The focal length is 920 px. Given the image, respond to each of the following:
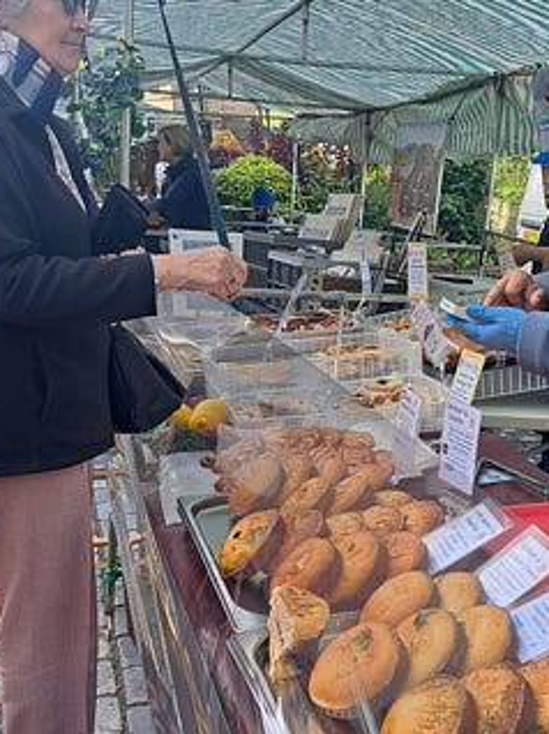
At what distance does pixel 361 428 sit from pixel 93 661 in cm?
106

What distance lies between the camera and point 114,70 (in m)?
4.95

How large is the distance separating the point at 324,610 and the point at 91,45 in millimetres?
10556

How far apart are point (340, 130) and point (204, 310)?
13.8 meters

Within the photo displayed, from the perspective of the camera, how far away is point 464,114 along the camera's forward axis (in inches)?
436

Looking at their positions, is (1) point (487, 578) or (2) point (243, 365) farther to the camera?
(2) point (243, 365)

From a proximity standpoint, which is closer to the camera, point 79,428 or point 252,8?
point 79,428

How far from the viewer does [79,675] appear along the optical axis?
2.43 meters

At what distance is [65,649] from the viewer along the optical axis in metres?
2.41

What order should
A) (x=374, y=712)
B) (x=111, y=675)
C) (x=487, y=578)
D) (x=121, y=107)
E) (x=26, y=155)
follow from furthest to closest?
(x=121, y=107) → (x=111, y=675) → (x=26, y=155) → (x=487, y=578) → (x=374, y=712)

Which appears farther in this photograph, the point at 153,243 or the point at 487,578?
the point at 153,243

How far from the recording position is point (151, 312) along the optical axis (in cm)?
211

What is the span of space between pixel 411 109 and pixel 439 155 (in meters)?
2.61

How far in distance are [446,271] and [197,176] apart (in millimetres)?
2181

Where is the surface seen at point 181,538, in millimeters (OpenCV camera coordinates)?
(-204, 379, 2021)

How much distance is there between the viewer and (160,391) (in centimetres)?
242

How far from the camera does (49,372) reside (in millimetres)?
2203

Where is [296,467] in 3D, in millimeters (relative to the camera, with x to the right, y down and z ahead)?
(43, 195, 1769)

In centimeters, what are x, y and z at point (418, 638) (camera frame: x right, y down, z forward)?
(18, 35, 115)

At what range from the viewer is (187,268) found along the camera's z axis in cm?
211

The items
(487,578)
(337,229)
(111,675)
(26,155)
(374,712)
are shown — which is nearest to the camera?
(374,712)

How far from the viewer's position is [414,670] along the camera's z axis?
1094 millimetres

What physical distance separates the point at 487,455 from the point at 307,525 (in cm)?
109
